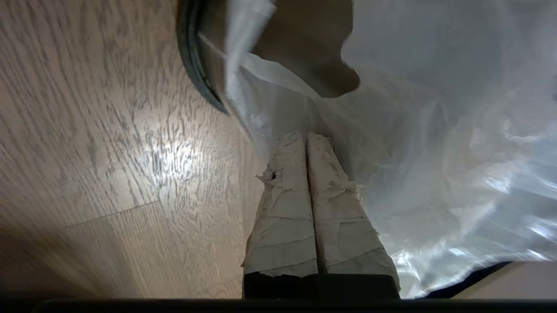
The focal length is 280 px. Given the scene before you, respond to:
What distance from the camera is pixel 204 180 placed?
0.458 metres

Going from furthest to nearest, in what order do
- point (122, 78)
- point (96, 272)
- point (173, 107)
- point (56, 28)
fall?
point (96, 272), point (173, 107), point (122, 78), point (56, 28)

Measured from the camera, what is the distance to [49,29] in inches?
10.46

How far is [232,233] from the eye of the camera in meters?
0.568

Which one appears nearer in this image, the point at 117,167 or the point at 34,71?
the point at 34,71

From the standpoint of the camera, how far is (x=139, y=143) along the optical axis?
1.222 ft

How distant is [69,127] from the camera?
1.056 feet

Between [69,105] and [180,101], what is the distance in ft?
0.393

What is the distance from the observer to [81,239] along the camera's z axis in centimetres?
41.8

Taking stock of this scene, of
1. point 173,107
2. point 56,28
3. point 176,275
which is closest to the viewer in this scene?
point 56,28

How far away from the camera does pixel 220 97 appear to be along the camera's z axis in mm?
380

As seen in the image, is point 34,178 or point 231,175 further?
point 231,175

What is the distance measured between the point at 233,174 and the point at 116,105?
208 mm

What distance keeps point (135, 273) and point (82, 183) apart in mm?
231

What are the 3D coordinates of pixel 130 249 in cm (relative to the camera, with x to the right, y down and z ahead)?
(-25.3, 15.6, 47.3)

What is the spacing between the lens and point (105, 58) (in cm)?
30.0

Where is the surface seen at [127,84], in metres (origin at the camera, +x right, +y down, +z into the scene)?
(-0.177, -0.086, 0.324)

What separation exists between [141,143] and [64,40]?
14.2 centimetres

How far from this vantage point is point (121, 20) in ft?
0.943

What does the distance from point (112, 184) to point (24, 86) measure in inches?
6.13

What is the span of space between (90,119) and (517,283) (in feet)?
5.886

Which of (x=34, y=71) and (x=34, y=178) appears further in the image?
(x=34, y=178)

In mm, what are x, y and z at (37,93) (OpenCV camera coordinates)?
(-252, -68, 289)
